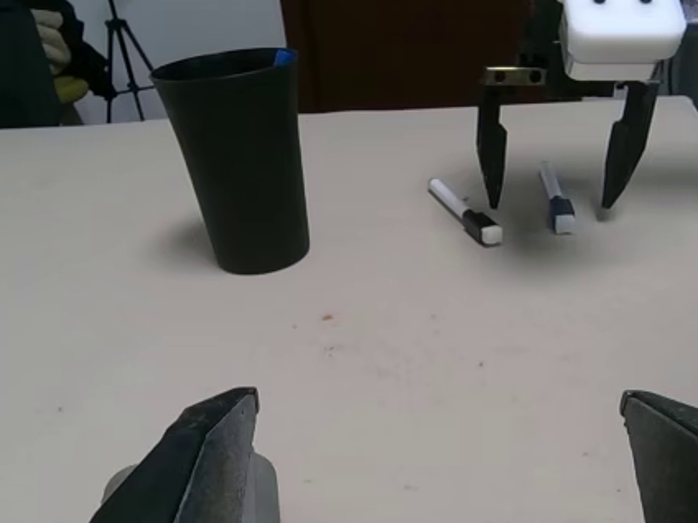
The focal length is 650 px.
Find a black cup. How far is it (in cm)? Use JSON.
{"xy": [229, 102], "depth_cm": 32.3}
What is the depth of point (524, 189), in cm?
45.7
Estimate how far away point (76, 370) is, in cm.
31.8
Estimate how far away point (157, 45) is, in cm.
219.5
